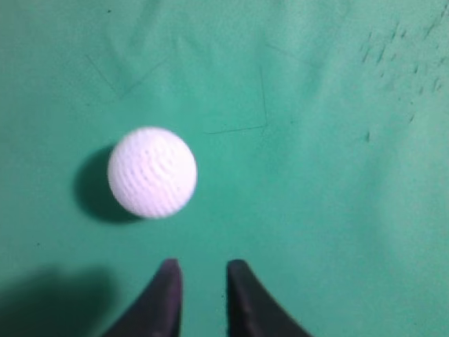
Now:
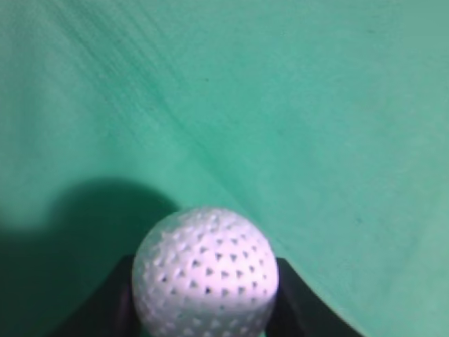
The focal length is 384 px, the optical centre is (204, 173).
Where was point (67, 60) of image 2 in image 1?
out of view
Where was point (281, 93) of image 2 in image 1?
out of view
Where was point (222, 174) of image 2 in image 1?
out of view
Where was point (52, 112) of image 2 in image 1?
out of view
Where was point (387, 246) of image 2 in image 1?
out of view
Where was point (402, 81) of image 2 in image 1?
out of view
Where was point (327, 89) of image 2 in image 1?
out of view
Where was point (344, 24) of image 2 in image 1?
out of view
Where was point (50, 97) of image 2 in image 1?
out of view
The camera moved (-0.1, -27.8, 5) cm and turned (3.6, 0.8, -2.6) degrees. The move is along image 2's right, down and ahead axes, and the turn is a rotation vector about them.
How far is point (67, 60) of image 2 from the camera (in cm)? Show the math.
Match in image 1: out of view, so can't triangulate
Depth by eye ≈ 15.9 cm
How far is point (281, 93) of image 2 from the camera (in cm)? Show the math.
Match in image 1: out of view, so can't triangulate
Depth by eye ≈ 15.1 cm
